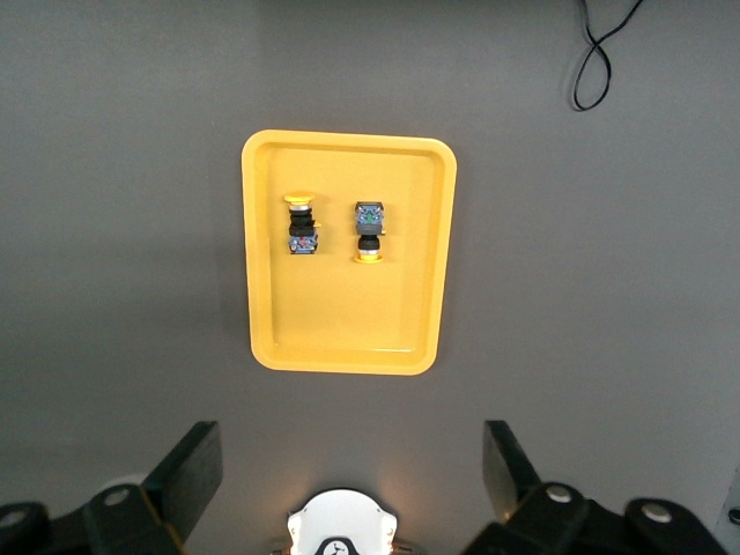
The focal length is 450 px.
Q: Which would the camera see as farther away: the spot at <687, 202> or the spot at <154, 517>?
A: My answer is the spot at <687, 202>.
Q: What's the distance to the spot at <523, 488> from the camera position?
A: It's about 11.2 cm away.
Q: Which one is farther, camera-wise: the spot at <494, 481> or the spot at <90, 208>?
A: The spot at <90, 208> sits farther back.
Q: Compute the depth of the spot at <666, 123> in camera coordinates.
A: Somewhere near 56.5 cm.
